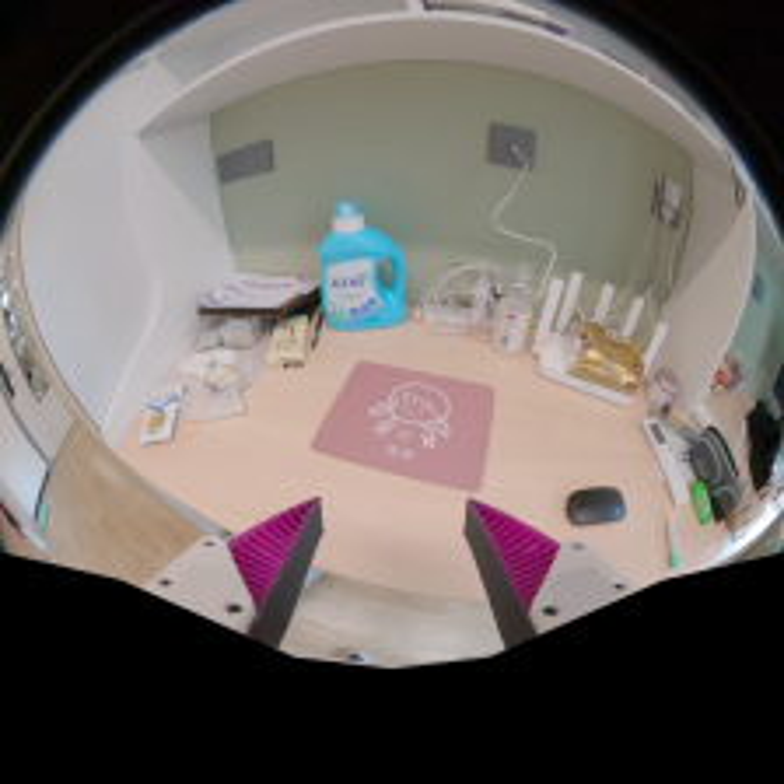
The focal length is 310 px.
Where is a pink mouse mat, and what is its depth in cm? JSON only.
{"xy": [414, 425], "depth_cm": 48.2}
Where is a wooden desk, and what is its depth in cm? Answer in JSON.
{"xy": [264, 474], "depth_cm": 42.5}
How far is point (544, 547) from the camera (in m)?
0.099
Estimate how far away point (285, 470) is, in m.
0.429
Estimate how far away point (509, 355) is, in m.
0.592
